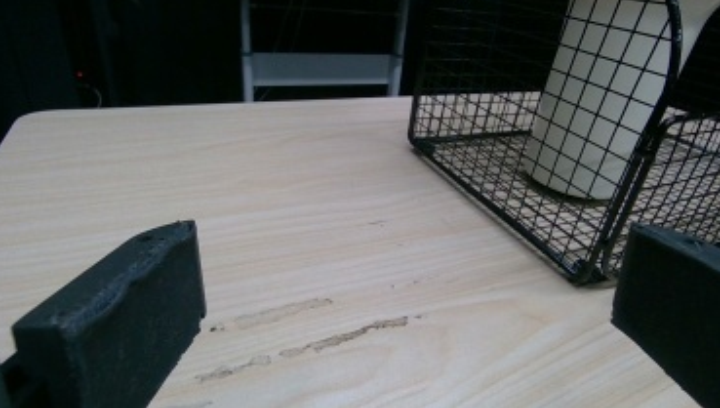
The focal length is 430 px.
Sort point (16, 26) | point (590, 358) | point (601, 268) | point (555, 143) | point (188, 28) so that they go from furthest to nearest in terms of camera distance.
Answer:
point (188, 28)
point (16, 26)
point (555, 143)
point (601, 268)
point (590, 358)

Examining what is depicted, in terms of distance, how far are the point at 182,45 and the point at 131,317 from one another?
2125mm

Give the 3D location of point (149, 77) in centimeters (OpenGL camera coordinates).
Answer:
(-92.6, 55.8, -188.3)

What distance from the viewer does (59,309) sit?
0.180 ft

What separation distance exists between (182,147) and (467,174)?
0.241 metres

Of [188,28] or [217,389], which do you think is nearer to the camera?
[217,389]

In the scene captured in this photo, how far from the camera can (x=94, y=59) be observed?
64.25 inches

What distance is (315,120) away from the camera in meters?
0.444

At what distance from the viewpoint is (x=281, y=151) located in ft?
1.219

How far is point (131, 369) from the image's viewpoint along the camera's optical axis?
0.214 feet

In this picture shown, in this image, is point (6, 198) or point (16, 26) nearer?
point (6, 198)

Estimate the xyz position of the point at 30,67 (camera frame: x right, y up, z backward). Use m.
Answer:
(-1.087, 0.451, -1.419)

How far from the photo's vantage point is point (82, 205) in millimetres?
277

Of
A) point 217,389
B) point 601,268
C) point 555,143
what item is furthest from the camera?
point 555,143

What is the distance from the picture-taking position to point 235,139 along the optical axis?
0.387m

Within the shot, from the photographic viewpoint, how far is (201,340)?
188 millimetres

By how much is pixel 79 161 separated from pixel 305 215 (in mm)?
191

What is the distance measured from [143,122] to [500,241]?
13.43 inches

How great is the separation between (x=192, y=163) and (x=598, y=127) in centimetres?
31.0

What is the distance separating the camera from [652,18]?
0.262 metres

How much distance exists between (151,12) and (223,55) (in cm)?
34.1

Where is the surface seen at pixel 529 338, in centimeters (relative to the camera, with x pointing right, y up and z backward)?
(8.2, -6.5, -20.1)

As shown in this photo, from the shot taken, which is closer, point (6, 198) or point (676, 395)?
point (676, 395)
